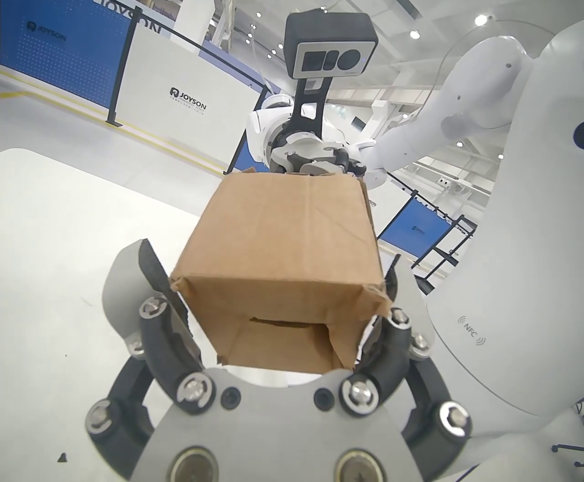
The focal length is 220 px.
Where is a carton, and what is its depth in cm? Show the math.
Pixel: (278, 236)
Edge pixels: (172, 272), (383, 274)
Size in pixels = sqrt((383 - 172)**2 + (274 - 272)**2) = 211 px
Actual size ~ 7.3 cm
Distance from the camera = focal length * actual size / size in pixels = 220 * 7.3 / 211 = 7.6 cm
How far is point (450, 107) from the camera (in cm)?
33.7
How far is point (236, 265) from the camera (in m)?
0.08
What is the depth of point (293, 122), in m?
0.24
